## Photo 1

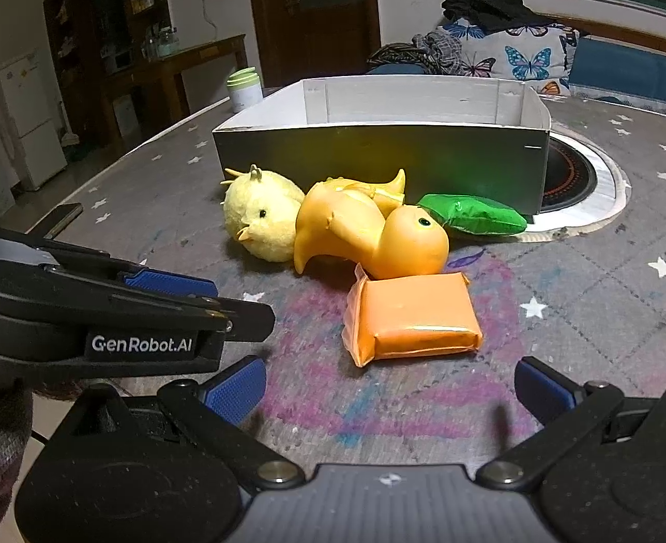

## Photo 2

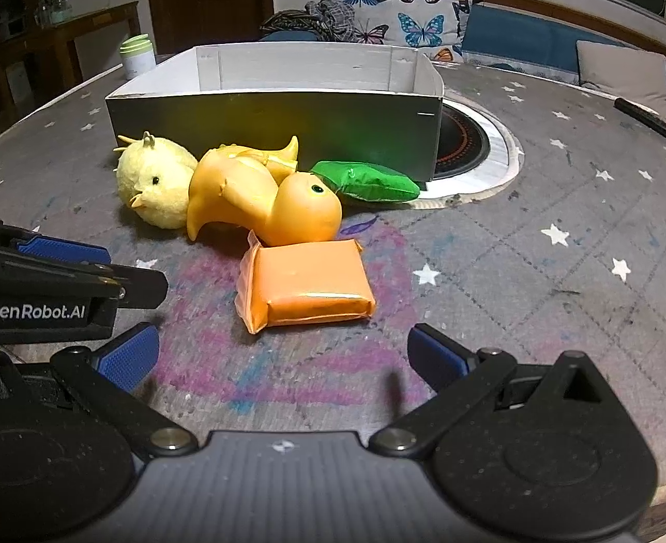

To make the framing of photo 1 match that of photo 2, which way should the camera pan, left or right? right
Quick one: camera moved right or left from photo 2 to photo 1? left
